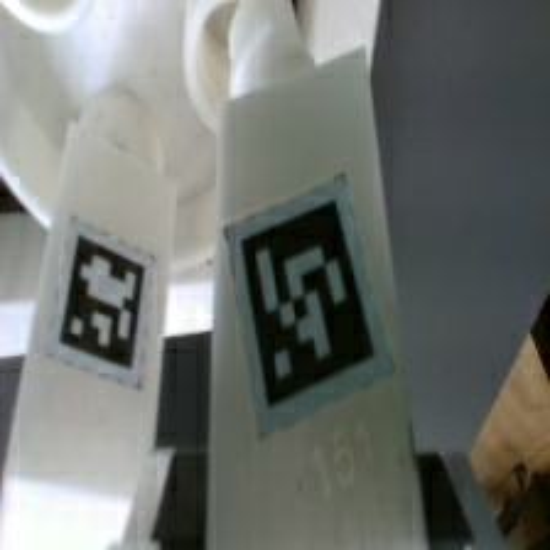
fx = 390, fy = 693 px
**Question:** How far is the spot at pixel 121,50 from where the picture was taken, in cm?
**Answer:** 14.0 cm or so.

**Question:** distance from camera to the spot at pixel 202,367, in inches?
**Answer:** The spot at pixel 202,367 sits about 9.7 in away.

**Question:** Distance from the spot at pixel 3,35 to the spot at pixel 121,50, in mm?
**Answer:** The distance is about 36 mm.

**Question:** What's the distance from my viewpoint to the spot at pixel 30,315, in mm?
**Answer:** About 165 mm.

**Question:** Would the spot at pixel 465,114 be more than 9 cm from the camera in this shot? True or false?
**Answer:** True.

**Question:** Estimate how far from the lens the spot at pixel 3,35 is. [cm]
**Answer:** That's 12.4 cm.

